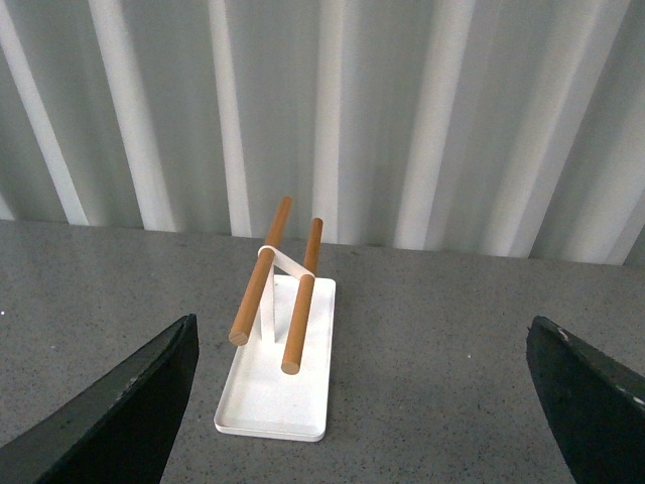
With 5.4in more along my pointing direction, would I still be short of the white tray @ [258, 407]?
Yep
What vertical correction in the tool frame aligns the tool tip with the white tray @ [258, 407] (inches)?
down by 10.7
Estimate the left/right move needed to align the gripper with the white tray @ [258, 407]. Use inches.
left by 2.9
